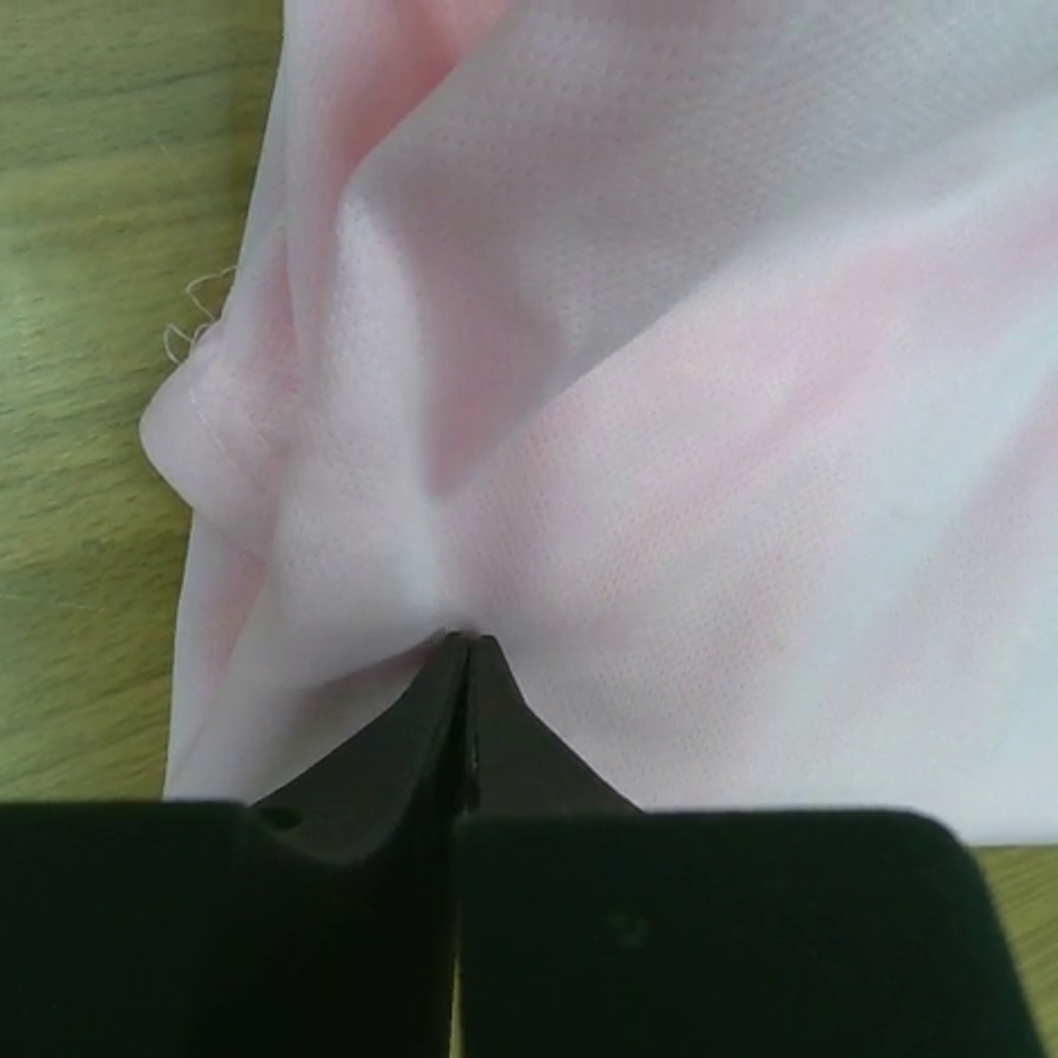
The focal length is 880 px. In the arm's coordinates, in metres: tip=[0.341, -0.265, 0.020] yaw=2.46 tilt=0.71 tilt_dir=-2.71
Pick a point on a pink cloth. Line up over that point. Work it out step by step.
Pink cloth: at (739, 356)
Spot straight below the gripper: (471, 644)
Gap right in the picture: about 0.045 m
Gap up in the picture: about 0.048 m
Picture right, in the arm's axes = (cos(yaw), sin(yaw)) = (cos(2.46), sin(2.46)) = (-0.777, 0.630)
Picture up, in the arm's axes = (-sin(yaw), cos(yaw)) = (-0.630, -0.777)
Move = gap right * picture right + gap up * picture up = 0.045 * (-0.777, 0.630) + 0.048 * (-0.630, -0.777) = (-0.065, -0.009) m
Target = tip + move = (0.341, -0.265) + (-0.065, -0.009) = (0.276, -0.274) m
Distance to move = sqrt((-0.065)^2 + (-0.009)^2) = 0.066 m
Already lined up (within 0.02 m)? 0.066 >= 0.02, so no
